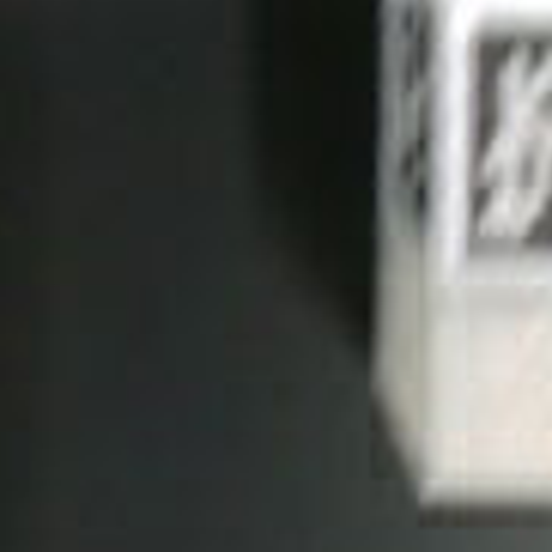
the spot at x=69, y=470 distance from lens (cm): 17.1
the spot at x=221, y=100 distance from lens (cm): 16.4
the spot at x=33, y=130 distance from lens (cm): 16.0
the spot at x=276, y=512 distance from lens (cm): 17.8
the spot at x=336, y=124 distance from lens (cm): 16.7
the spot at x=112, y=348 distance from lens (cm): 16.8
